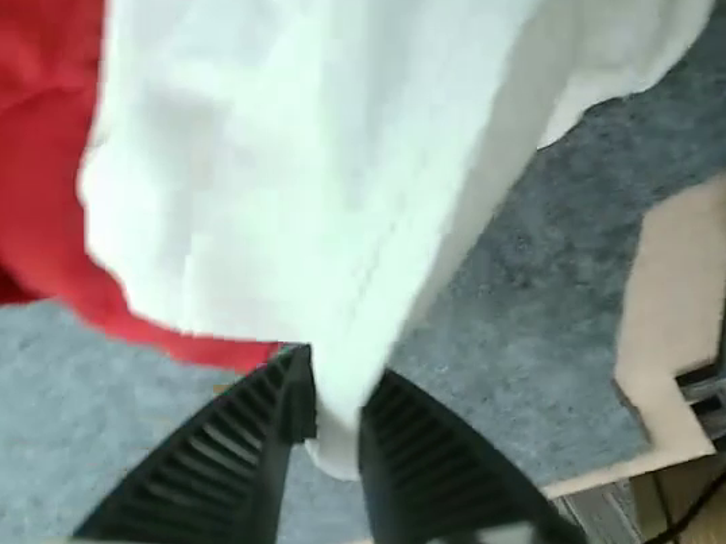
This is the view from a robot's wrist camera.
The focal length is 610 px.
Query: The spot at <16, 363> and the spot at <679, 196>: which is further from the camera?
Result: The spot at <16, 363>.
Query: Under 70 centimeters from the camera, the spot at <297, 494>? (yes/no)
Result: Yes.
Query: Of the two, the spot at <265, 421> and the spot at <296, 509>, which one is farther back?
Result: The spot at <296, 509>.
Query: Pick the farther one: the spot at <652, 97> or the spot at <170, 524>.
Result: The spot at <652, 97>.
